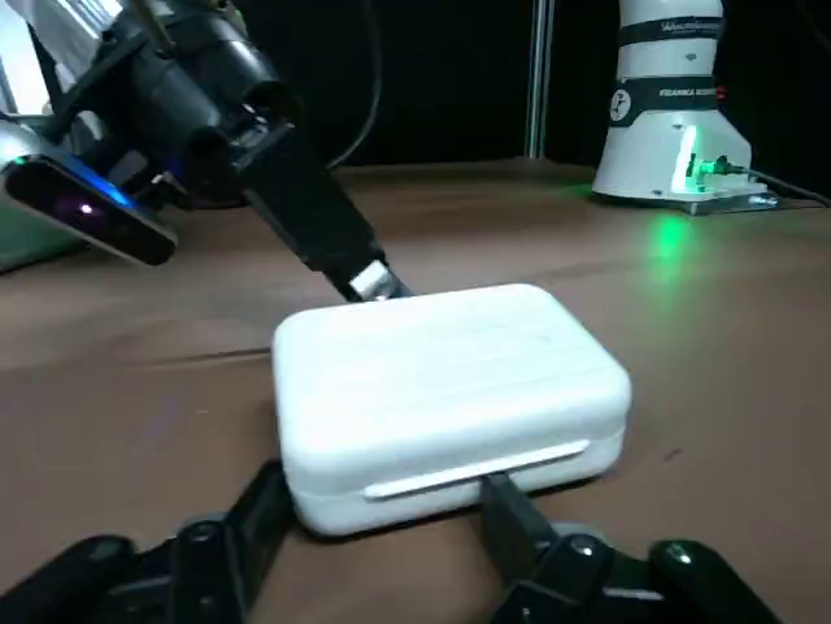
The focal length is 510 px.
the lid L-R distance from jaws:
13 mm right.
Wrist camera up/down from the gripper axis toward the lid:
Up.
